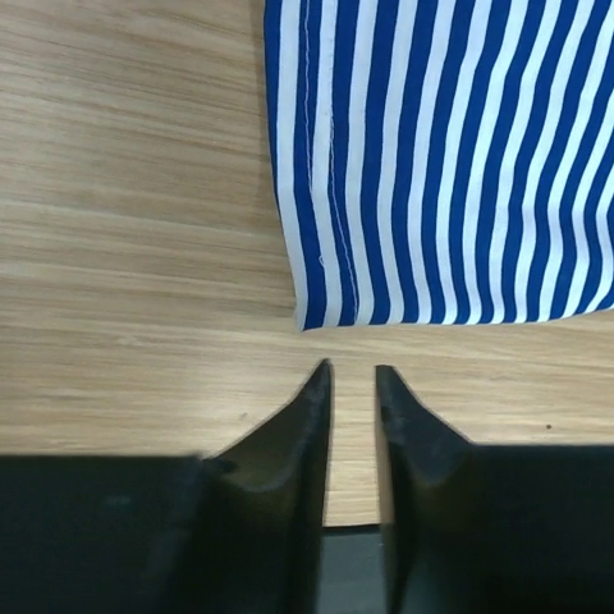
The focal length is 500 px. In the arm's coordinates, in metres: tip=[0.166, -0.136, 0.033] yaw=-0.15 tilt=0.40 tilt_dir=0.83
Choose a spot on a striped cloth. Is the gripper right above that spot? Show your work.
Striped cloth: pixel (489, 160)
Going straight down, the gripper lands at: (341, 333)
Gap right in the picture ≈ 0.045 m
Gap up in the picture ≈ 0.054 m
Picture right, in the arm's axes = (cos(yaw), sin(yaw)) = (cos(-0.15), sin(-0.15)) = (0.989, -0.149)
Picture up, in the arm's axes = (-sin(yaw), cos(yaw)) = (0.149, 0.989)
Move = gap right · picture right + gap up · picture up = 0.045 · (0.989, -0.149) + 0.054 · (0.149, 0.989) = (0.053, 0.047) m
New position = tip + move = (0.166, -0.136) + (0.053, 0.047) = (0.219, -0.089) m
Distance to move = √(0.053² + 0.047²) = 0.071 m
Lined up (within 0.02 m)? 0.071 ≥ 0.02, so no
